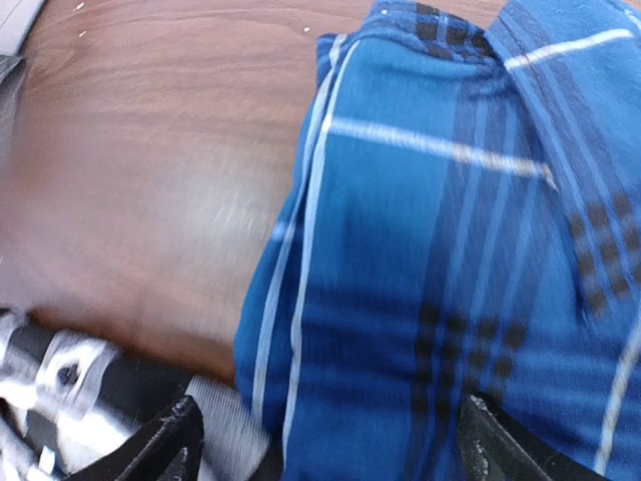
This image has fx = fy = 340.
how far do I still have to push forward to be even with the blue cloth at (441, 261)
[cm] Still 1.1 centimeters.
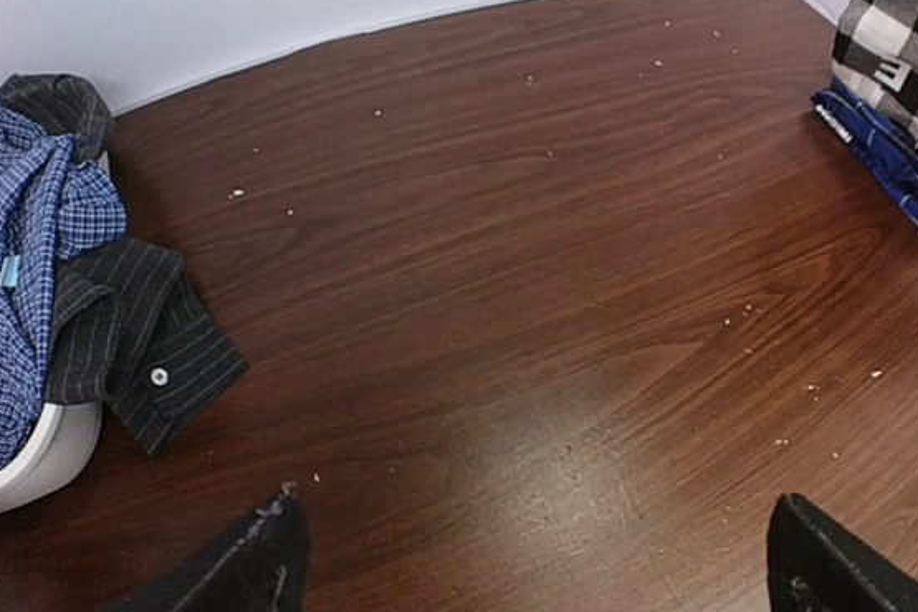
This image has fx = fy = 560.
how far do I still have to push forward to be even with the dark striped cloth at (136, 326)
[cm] Still 16.6 centimeters.
